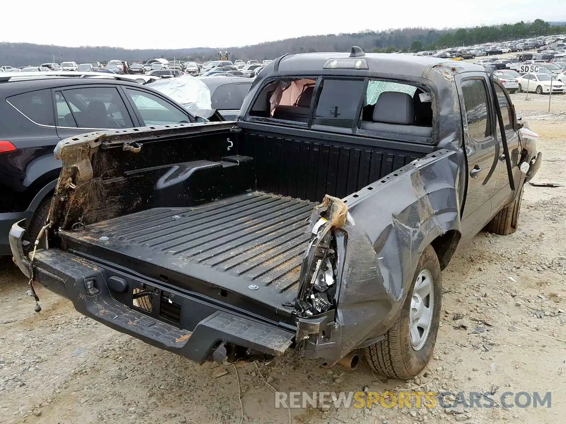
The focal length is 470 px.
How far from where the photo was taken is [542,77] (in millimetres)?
28438

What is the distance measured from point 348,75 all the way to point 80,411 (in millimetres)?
3140

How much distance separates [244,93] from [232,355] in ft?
26.2

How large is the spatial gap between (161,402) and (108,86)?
3.71 meters

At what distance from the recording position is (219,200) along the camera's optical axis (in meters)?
4.30

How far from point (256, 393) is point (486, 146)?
2.63m

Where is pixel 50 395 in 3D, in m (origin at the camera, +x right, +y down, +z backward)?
(-1.46, 1.15, -2.96)

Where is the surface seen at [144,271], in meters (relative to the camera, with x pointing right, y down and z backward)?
(-0.82, 0.35, -2.80)

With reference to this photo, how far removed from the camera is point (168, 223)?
356 cm

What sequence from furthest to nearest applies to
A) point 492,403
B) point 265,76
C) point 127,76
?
1. point 127,76
2. point 265,76
3. point 492,403

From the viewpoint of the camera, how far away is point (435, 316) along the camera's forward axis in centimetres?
325

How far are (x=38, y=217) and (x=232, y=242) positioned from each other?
2.21m

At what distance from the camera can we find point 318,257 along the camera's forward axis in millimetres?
2195

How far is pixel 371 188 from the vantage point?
8.41 ft

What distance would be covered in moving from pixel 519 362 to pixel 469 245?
231 centimetres

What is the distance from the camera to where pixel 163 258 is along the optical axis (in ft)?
9.20

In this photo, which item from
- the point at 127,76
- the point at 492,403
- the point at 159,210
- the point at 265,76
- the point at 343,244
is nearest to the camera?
the point at 343,244

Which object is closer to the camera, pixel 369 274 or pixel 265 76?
pixel 369 274

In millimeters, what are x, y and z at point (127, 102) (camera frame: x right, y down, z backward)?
(-1773, -1255, -5418)

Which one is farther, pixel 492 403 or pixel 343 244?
pixel 492 403

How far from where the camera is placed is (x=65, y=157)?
10.00ft

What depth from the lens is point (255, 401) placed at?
2.92m

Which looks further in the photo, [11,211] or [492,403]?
[11,211]
